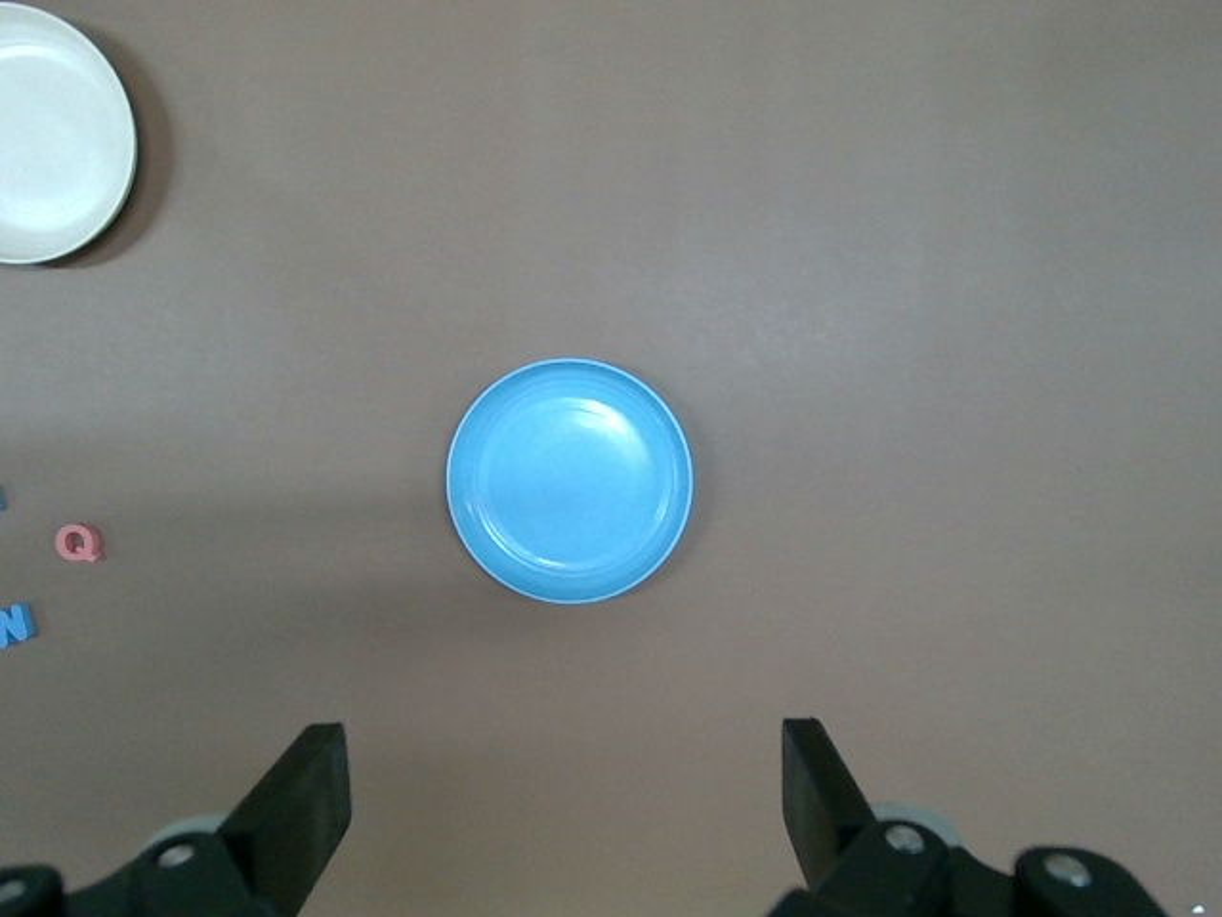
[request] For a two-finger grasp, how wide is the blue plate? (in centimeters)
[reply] 19.6 centimeters
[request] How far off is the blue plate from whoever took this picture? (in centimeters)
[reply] 60.8 centimeters
